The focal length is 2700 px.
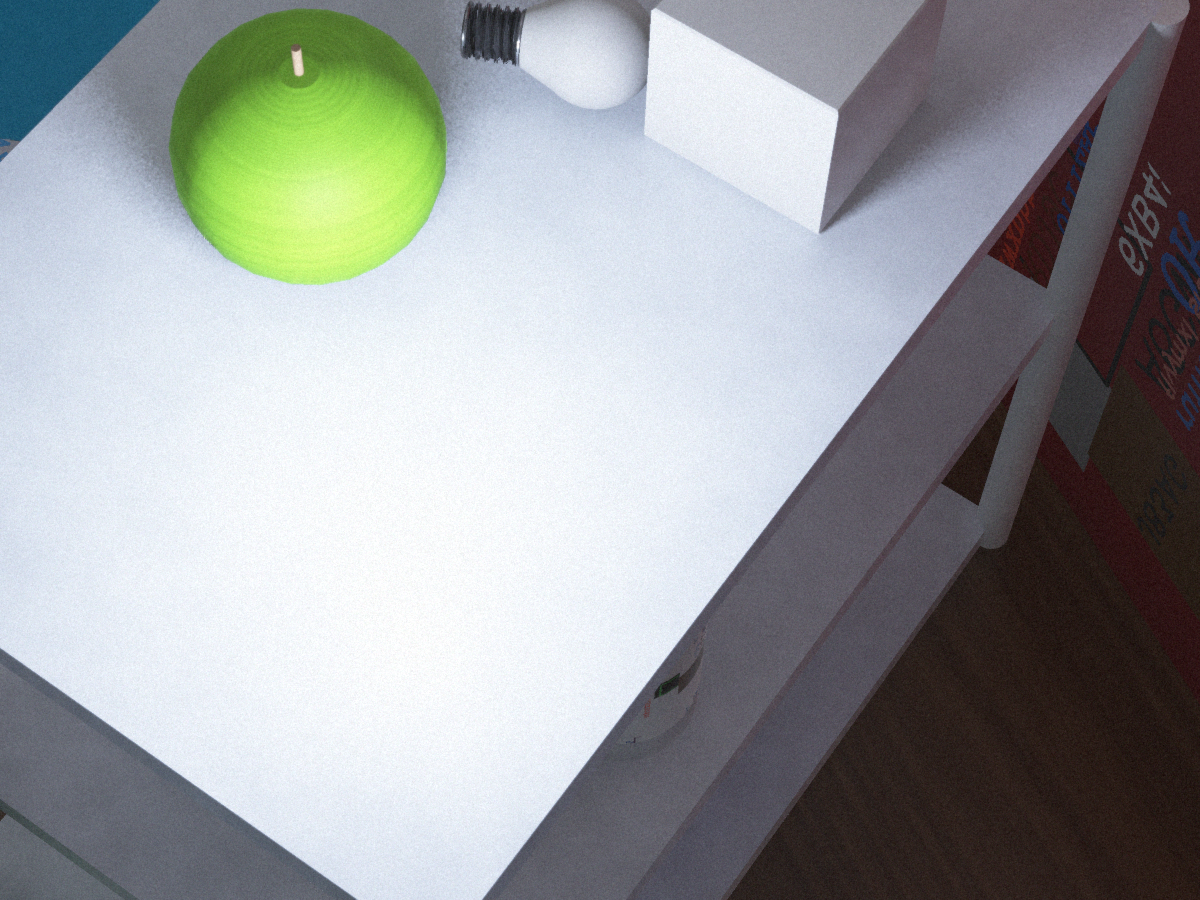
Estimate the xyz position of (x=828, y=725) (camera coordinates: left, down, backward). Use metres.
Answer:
(-0.088, 0.107, -1.043)

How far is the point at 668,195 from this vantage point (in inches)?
29.85

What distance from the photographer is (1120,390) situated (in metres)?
1.016

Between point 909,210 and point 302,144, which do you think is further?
point 909,210

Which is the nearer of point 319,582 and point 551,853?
point 319,582

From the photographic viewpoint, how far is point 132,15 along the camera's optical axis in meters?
2.004

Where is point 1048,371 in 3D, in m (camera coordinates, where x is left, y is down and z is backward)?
(-0.161, -0.028, -0.969)

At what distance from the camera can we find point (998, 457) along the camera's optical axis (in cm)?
103.7

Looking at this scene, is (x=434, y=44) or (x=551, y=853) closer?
(x=434, y=44)

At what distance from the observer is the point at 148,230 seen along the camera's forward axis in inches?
29.49

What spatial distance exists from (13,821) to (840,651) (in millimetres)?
324

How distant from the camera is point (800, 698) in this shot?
3.438 feet

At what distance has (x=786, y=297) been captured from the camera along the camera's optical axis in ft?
2.437

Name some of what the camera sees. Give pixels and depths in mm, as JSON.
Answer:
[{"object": "bulb", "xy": [567, 46], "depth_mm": 745}]

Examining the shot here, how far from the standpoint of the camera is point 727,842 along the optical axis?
40.13 inches

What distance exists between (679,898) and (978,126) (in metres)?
0.361

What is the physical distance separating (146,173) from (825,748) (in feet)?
1.319

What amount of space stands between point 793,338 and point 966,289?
220 millimetres
